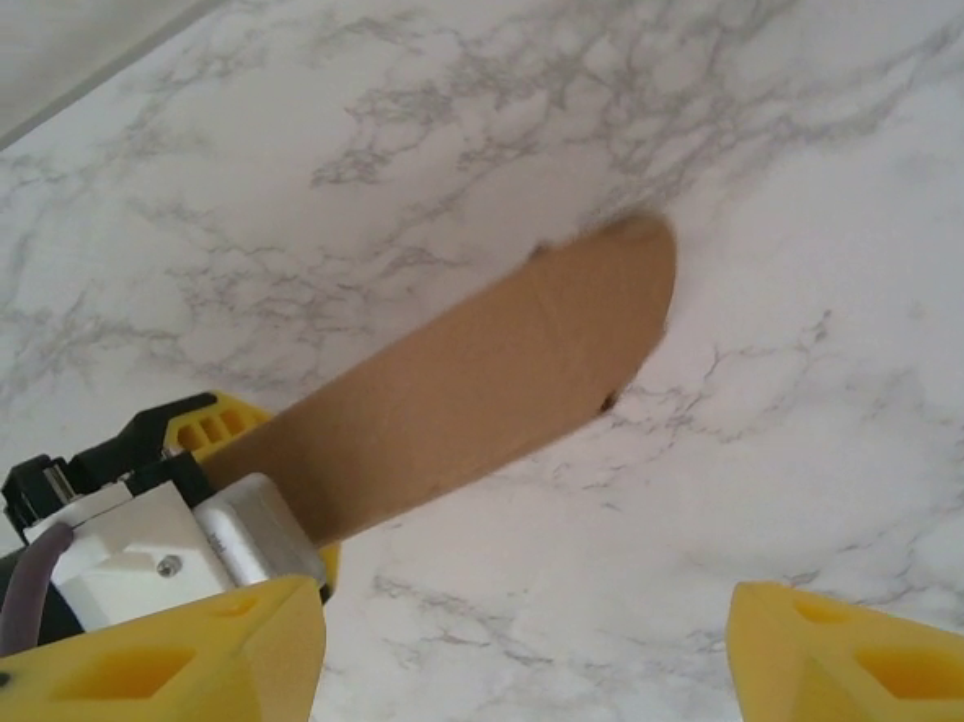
**Question:** How far forward must the end effector still travel before its fingertips draw level with the box at (490, 374)?
Options: 0.257 m | 0.119 m
**Answer:** 0.119 m

**Question:** Looking at the image, does the box at (490, 374) sit to the right of the end effector?
Options: No | Yes
**Answer:** No

